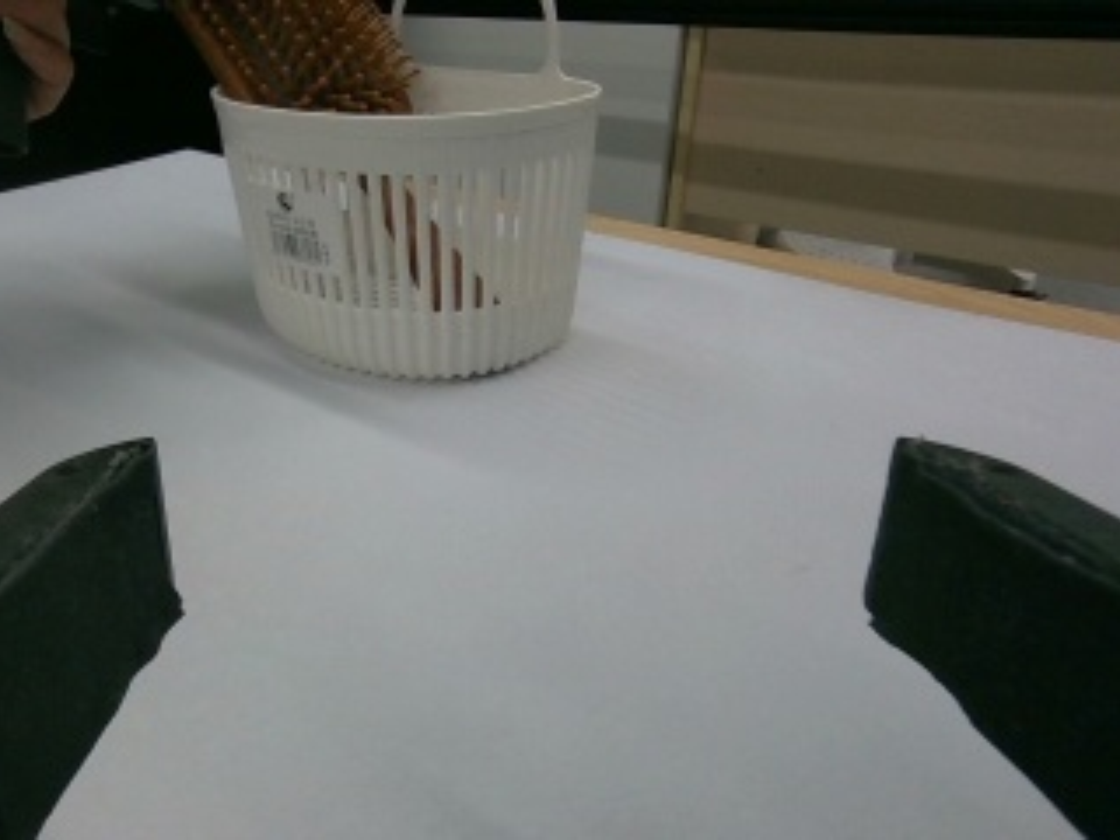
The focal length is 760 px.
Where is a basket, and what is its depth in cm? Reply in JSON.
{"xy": [411, 225], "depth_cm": 26.8}
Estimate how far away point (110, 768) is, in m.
0.16
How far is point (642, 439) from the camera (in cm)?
26.6
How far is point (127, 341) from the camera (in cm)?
34.2
